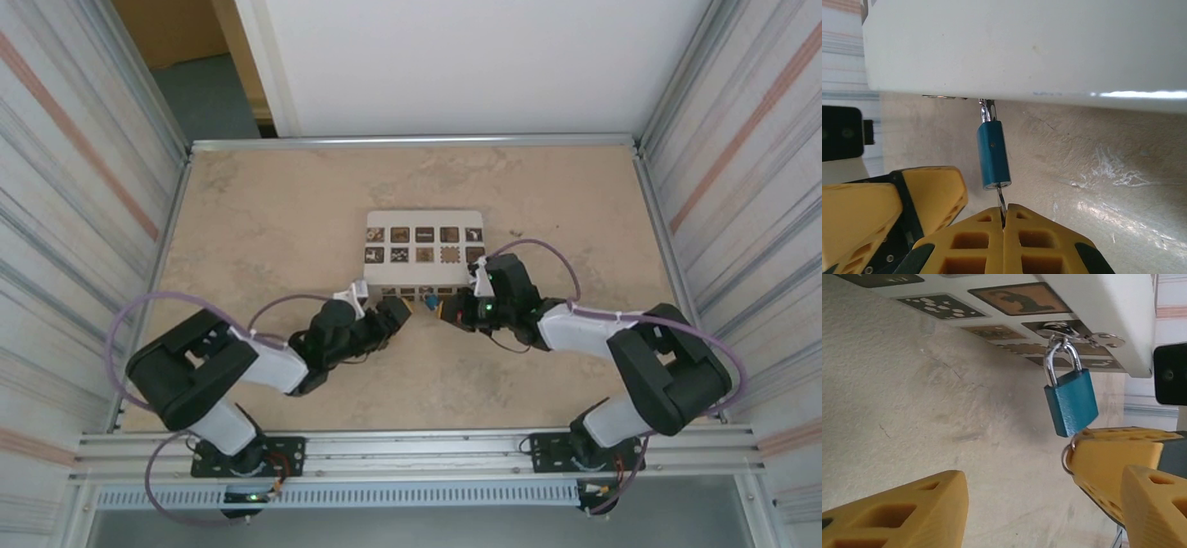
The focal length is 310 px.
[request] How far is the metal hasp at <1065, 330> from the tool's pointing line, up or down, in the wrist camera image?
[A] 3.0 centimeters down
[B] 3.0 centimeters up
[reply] B
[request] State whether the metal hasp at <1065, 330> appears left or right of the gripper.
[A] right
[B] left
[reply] A
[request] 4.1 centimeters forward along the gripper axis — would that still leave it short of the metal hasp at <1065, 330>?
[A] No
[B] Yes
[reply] B
